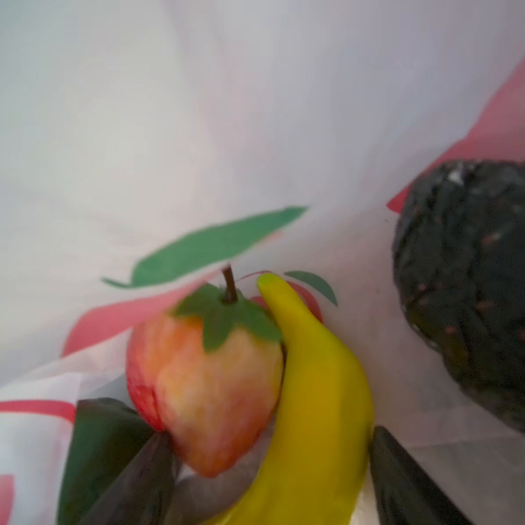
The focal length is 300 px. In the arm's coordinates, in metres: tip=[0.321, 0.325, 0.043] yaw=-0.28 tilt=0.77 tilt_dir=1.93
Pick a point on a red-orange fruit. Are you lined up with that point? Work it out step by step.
Red-orange fruit: at (204, 386)
Where the gripper would land, going straight down: (264, 439)
Gap right in the picture ≈ -0.013 m
Gap up in the picture ≈ 0.017 m
Picture right, in the arm's axes = (cos(yaw), sin(yaw)) = (cos(-0.28), sin(-0.28)) = (0.961, -0.276)
Picture up, in the arm's axes = (-sin(yaw), cos(yaw)) = (0.276, 0.961)
Move = gap right * picture right + gap up * picture up = -0.013 * (0.961, -0.276) + 0.017 * (0.276, 0.961) = (-0.008, 0.020) m
Target = tip + move = (0.321, 0.325) + (-0.008, 0.020) = (0.313, 0.345) m
Length of the move = sqrt((-0.008)^2 + 0.020^2) = 0.022 m
Lined up (within 0.02 m)? 0.022 >= 0.02, so no
